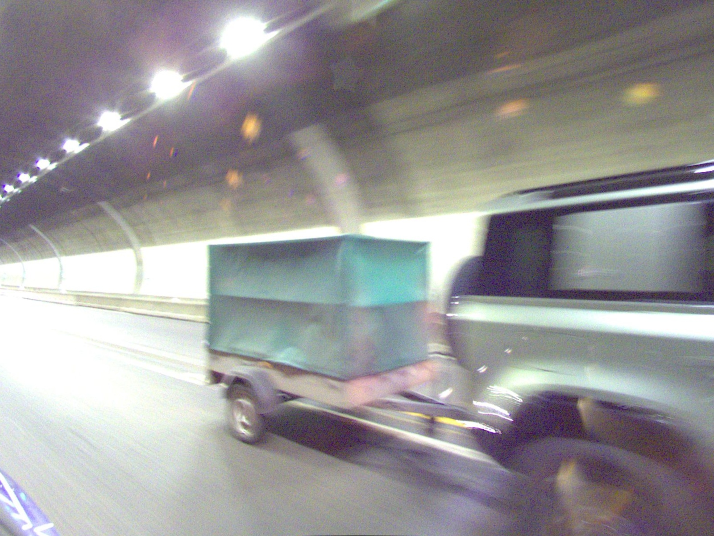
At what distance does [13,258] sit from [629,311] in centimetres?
7721

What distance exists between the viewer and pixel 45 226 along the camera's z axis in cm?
3959

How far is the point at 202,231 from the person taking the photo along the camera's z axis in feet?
76.7

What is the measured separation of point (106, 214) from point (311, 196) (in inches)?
767

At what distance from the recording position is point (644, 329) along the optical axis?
1.72m

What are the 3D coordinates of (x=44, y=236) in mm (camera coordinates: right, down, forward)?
(-29540, -2850, 42369)

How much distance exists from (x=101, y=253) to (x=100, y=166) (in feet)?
44.5

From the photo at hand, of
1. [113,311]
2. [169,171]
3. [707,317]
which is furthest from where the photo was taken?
[169,171]

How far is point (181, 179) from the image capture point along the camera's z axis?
21105 mm

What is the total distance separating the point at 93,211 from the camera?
3055 centimetres

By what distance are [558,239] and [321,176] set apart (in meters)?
14.4

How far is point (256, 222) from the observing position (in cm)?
1998

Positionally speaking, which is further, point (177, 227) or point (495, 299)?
point (177, 227)

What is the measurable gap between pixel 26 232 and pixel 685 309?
56.4 metres

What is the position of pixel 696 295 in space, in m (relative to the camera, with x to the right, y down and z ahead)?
(1.31, 0.10, 1.71)

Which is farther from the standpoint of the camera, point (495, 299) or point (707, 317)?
point (495, 299)

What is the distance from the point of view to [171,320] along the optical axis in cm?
1325

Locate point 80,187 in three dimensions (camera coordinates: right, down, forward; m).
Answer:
(-17.08, -4.84, 27.64)

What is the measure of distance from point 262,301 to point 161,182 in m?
19.9

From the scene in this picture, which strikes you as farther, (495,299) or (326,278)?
(326,278)

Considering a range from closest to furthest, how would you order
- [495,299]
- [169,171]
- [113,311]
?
[495,299] < [113,311] < [169,171]

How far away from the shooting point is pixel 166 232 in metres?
26.0

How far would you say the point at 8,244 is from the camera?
56.5 m
